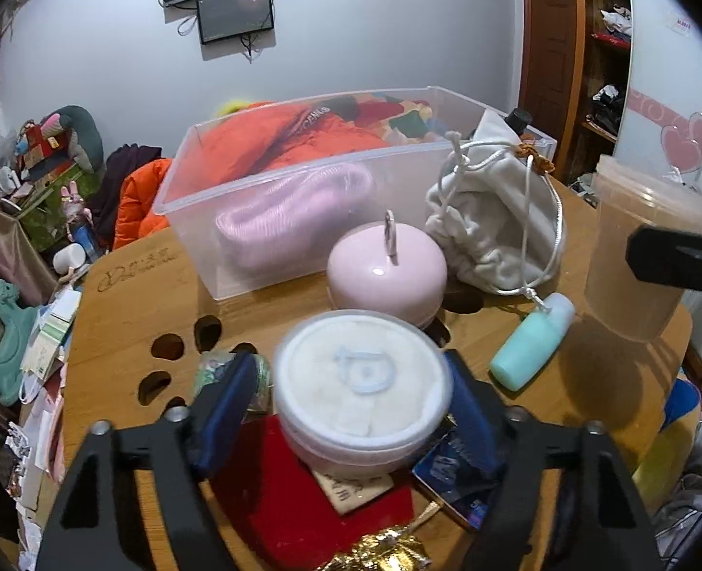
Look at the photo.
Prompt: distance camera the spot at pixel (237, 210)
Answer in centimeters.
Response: Roughly 12.9 centimeters from the viewpoint.

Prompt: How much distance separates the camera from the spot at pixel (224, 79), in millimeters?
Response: Its depth is about 1231 millimeters.

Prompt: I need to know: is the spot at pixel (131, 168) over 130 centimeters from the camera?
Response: no

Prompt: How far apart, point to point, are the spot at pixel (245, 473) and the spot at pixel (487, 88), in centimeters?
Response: Estimated: 256.4 centimeters.

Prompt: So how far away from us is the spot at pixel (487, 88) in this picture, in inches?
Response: Roughly 68.9 inches from the viewpoint.

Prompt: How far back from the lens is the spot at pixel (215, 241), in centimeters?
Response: I'd say 13.7 centimeters.

